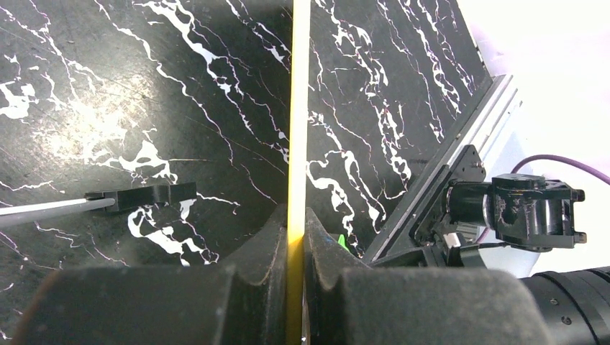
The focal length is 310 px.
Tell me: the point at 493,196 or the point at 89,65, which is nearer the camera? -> That would be the point at 89,65.
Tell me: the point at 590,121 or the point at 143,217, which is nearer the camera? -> That would be the point at 143,217.
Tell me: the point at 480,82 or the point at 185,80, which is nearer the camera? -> That would be the point at 185,80.
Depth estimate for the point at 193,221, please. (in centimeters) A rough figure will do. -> That's 26 centimeters.
